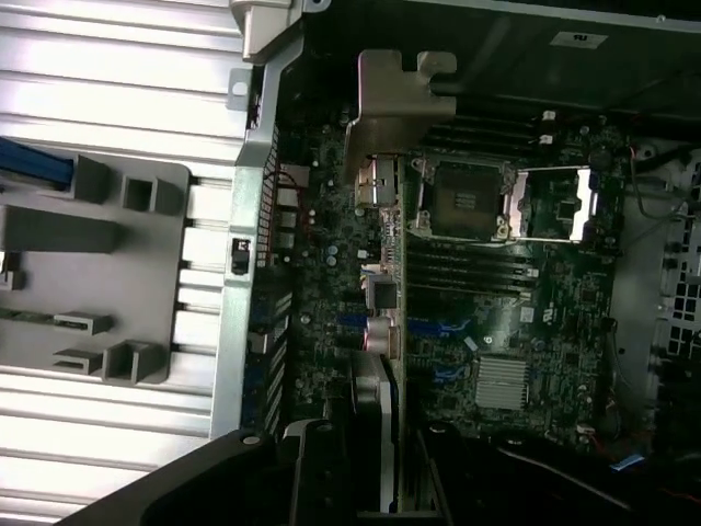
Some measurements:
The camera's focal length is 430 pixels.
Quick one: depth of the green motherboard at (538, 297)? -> Its depth is about 15.2 in.
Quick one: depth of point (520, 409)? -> Its depth is about 15.2 in.
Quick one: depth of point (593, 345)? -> Its depth is about 15.2 in.
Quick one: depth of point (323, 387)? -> Its depth is about 15.3 in.
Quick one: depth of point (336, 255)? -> Its depth is about 15.2 in.
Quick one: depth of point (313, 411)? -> Its depth is about 15.3 in.
